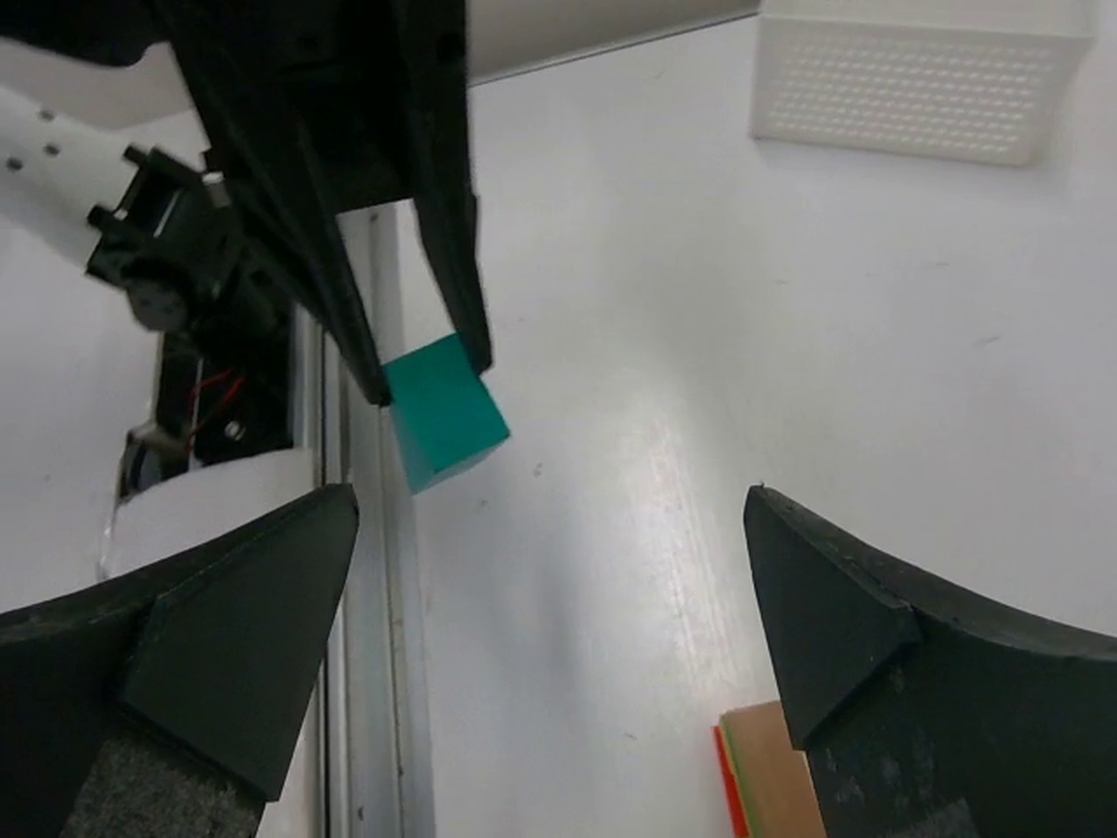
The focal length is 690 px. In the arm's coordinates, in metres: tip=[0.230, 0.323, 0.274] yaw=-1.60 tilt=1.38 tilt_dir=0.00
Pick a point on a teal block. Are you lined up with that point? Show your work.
Teal block: at (447, 419)
Going straight down, the gripper lands at: (627, 677)
Gap right in the image ≈ -0.033 m
Gap up in the image ≈ 0.034 m
Image right, in the arm's axes = (cos(yaw), sin(yaw)) = (cos(-1.60), sin(-1.60)) = (-0.029, -1.000)
Image up, in the arm's axes = (-sin(yaw), cos(yaw)) = (1.000, -0.029)
Move = gap right · image right + gap up · image up = -0.033 · (-0.029, -1.000) + 0.034 · (1.000, -0.029) = (0.035, 0.032) m
Target = tip + move = (0.230, 0.323) + (0.035, 0.032) = (0.265, 0.355) m
Distance to move = √(0.035² + 0.032²) = 0.047 m
Lined up (within 0.02 m)? 0.047 ≥ 0.02, so no
